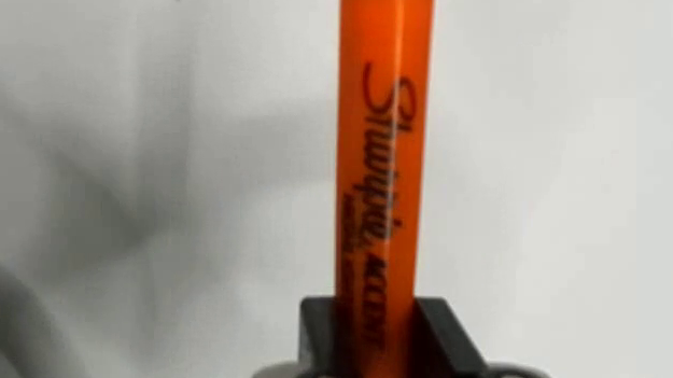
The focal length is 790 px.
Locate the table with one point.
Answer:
(666,144)

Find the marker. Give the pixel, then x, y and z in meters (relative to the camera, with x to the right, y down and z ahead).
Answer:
[382,123], at (0.008, -0.012, 0.149)

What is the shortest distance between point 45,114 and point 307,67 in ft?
0.311

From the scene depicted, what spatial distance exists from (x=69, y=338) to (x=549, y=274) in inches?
7.62

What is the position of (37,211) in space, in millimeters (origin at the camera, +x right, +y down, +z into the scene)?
(-110, 8, 279)

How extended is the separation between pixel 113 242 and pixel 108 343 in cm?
4.1

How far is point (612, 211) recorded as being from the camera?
33.2 centimetres

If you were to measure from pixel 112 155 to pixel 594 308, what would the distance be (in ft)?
0.675

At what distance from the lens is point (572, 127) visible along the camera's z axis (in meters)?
0.319

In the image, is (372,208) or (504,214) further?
(504,214)

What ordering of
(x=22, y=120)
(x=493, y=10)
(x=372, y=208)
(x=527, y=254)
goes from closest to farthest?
(x=372, y=208)
(x=22, y=120)
(x=493, y=10)
(x=527, y=254)

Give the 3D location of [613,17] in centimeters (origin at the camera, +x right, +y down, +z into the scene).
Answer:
(9.9, -6.1, 31.2)

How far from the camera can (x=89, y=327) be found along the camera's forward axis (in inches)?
11.56

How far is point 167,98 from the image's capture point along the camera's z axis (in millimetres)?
281

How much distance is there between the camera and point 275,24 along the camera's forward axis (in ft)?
0.930

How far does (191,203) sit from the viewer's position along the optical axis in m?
0.291

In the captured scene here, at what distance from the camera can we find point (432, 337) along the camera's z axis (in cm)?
15.3

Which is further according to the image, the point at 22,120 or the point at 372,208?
the point at 22,120

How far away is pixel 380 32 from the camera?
14.5 cm
